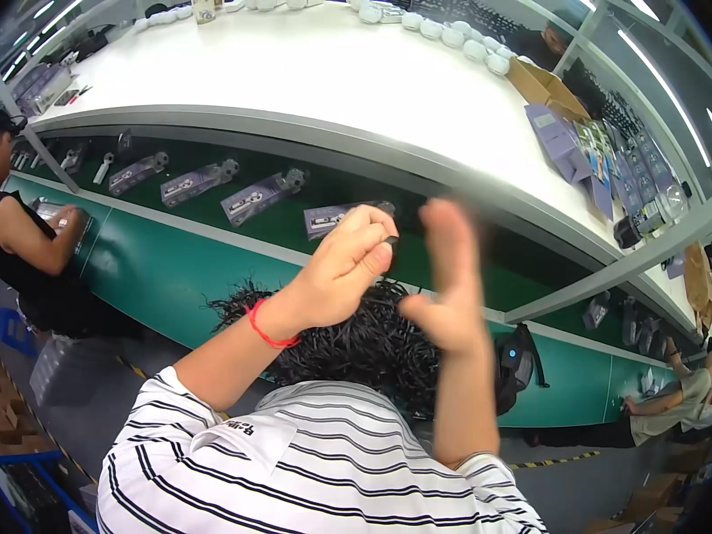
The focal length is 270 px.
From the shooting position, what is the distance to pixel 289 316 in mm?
251

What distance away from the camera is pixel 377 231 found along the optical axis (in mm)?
254

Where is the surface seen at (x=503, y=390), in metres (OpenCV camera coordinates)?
(0.468, 0.384, 0.709)

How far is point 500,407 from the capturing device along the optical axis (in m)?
0.697

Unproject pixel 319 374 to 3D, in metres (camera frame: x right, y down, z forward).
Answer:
(-0.089, 0.271, 0.649)

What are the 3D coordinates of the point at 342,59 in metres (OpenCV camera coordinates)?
(-0.025, -0.463, 0.482)

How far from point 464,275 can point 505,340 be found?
661 millimetres

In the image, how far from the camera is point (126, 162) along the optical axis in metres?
0.830

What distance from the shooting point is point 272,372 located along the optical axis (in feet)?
2.258

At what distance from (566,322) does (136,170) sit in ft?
6.252

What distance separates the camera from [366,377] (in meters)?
0.662

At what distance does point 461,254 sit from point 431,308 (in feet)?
0.216

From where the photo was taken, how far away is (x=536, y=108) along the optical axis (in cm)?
46.4

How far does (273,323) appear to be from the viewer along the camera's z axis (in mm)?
257

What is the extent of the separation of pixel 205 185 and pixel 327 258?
2.753 ft

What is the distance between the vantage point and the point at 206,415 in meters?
0.267
